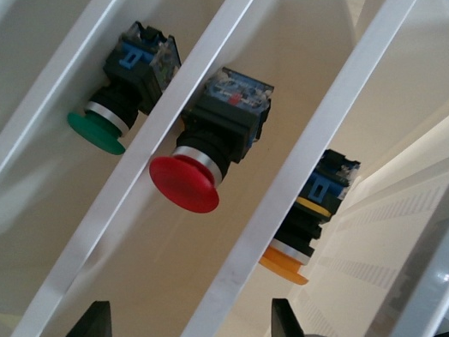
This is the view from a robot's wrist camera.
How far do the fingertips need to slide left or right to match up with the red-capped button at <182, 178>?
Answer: Left by 0.4 cm.
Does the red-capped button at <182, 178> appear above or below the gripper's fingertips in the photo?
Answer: Above.
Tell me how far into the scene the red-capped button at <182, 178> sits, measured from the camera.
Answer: 15.5 cm.
